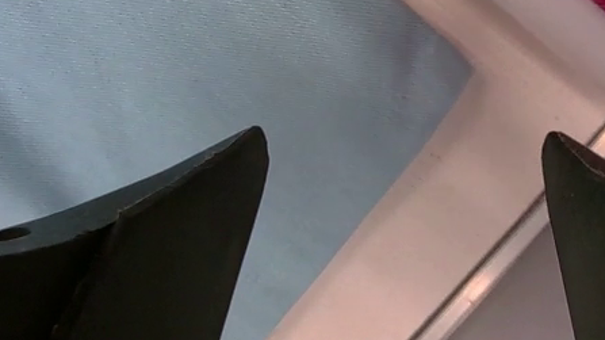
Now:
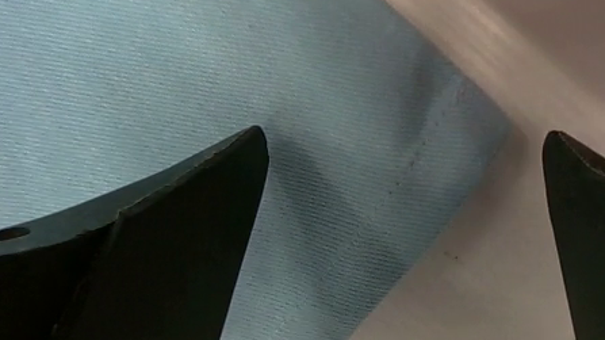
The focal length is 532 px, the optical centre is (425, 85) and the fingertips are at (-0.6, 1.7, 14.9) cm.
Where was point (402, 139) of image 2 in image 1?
[394, 80]
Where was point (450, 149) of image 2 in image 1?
[430, 87]
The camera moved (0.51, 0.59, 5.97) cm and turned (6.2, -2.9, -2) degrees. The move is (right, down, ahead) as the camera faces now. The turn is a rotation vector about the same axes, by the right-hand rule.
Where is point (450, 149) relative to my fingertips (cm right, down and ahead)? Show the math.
Match in image 1: (430, 87)
Lens distortion: small
Corrected for the turn = (430, 87) rotated by (-6.2, 2.9, 2) degrees = (456, 146)
Parallax in x = 456 - 450 = 6 px, too small to triangulate
Estimated depth ≈ 15.8 cm
Right of the camera = (x - centre x) * depth / focal length = (450 - 425) * 15.8 / 532 = 0.7 cm
Down from the camera = (y - centre y) * depth / focal length = (149 - 85) * 15.8 / 532 = 1.9 cm
From the fingertips = (right, down, depth) - fingertips = (0.7, 1.9, 15.8) - (-0.6, 1.7, 14.9) = (1.3, 0.2, 0.9) cm
Between the fingers? yes
